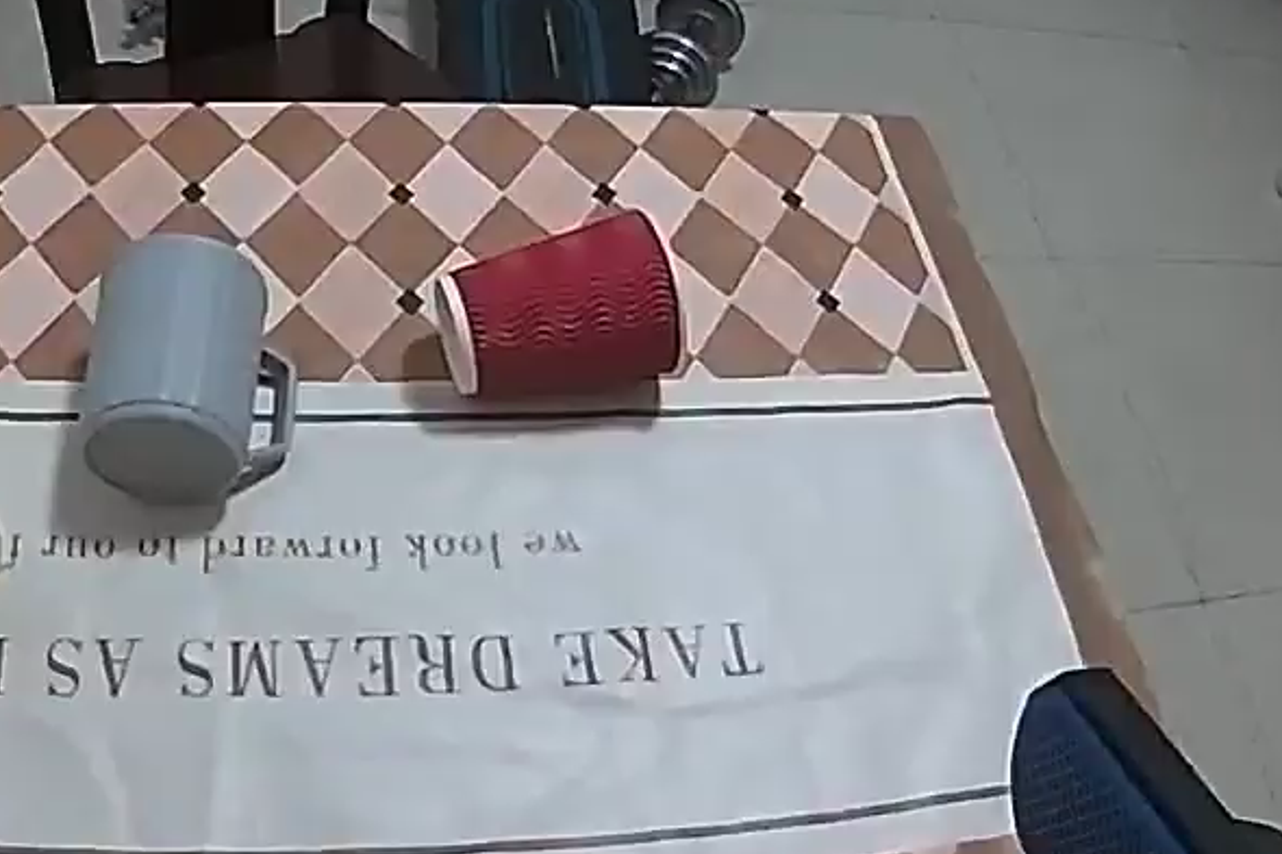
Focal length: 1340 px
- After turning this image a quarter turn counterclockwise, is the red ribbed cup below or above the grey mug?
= above
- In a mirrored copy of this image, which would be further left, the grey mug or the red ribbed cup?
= the red ribbed cup
